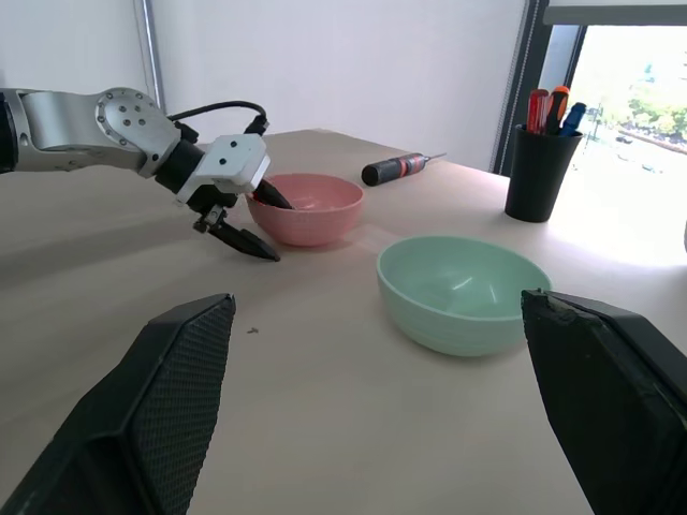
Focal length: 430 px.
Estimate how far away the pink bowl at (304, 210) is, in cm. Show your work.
Physical span ≈ 11.2 cm
Edges: (250, 210), (360, 210)
Span in the image = 360 - 250 = 110 px
Depth = focal length · physical span / span in the image = 430 · 11.2 / 110 = 43.8 cm
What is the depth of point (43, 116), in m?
0.31
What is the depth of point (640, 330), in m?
0.07
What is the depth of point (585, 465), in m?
0.07
